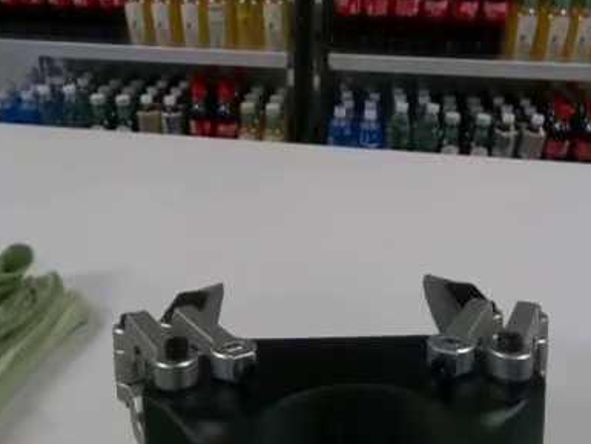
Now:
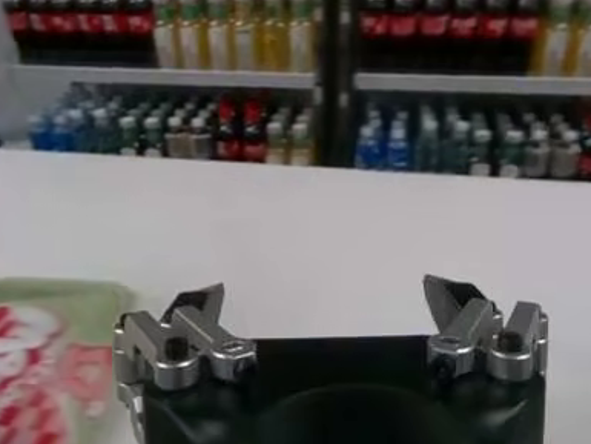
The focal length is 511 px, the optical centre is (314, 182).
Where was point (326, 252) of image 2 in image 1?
[291, 226]
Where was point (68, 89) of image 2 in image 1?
[35, 64]
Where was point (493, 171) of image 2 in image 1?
[463, 153]
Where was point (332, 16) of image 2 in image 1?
out of view
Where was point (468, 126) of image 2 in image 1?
[439, 109]
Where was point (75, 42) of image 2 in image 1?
[43, 15]
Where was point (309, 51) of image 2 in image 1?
[282, 30]
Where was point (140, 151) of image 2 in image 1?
[110, 127]
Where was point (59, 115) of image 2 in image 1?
[26, 91]
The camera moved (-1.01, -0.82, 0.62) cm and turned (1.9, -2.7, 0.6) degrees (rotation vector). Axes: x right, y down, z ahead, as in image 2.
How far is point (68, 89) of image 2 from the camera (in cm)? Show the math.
Match in image 1: (35, 64)
Lens distortion: small
Without the rotation = (35, 64) rotated by (-1.9, 2.7, -0.6) degrees = (66, 87)
Shift in x = 66 − 68 = -2 px, too small to triangulate
Depth ≈ 171.1 cm
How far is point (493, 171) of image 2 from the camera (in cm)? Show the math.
Match in image 1: (463, 153)
Lens distortion: small
Without the rotation = (463, 153) rotated by (-1.9, 2.7, -0.6) degrees = (489, 168)
Shift in x = 489 − 493 = -4 px, too small to triangulate
Depth ≈ 136.9 cm
